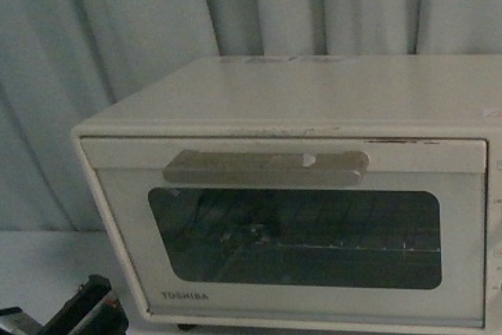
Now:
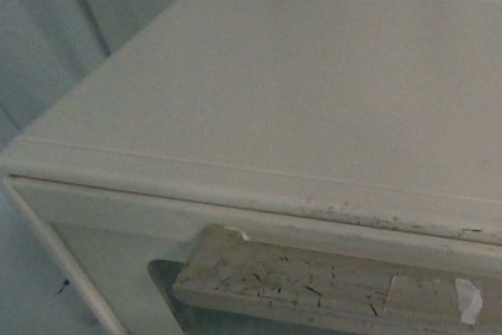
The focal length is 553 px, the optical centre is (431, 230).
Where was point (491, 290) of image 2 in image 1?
[321, 157]
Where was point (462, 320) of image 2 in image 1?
[303, 165]
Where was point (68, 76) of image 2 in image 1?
hidden
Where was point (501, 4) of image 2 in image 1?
[357, 64]
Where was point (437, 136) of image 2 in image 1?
[303, 106]
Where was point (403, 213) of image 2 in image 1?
[277, 127]
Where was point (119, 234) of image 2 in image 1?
[133, 169]
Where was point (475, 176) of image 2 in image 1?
[317, 115]
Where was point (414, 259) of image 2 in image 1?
[284, 150]
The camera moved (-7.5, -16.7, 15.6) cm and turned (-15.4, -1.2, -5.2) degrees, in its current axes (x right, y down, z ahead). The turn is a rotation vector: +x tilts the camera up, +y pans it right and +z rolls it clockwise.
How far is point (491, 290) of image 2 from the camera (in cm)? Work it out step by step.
Match in image 1: (321, 157)
Lens distortion: small
Corrected for the turn = (321, 157) rotated by (15.4, 1.2, 5.2) degrees = (340, -13)
Disparity in y = -13 − 290 = -303 px
Pixels from centre = -13 − 230 = -243 px
Depth = (focal length × move down − pixels from centre × move ahead) ÷ disparity = (553 × (-16.7) − (-243) × 15.6) ÷ (-303) = (-9235.1 − (-3790.8)) ÷ (-303) = -5444.3 ÷ (-303) = 18.0 cm
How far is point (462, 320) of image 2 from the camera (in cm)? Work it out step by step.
Match in image 1: (303, 165)
Lens distortion: small
Corrected for the turn = (303, 165) rotated by (15.4, 1.2, 5.2) degrees = (320, -6)
Disparity in y = -6 − 320 = -326 px
Pixels from centre = -6 − 230 = -236 px
Depth = (focal length × move down − pixels from centre × move ahead) ÷ disparity = (553 × (-16.7) − (-236) × 15.6) ÷ (-326) = (-9235.1 − (-3681.6)) ÷ (-326) = -5553.5 ÷ (-326) = 17.0 cm
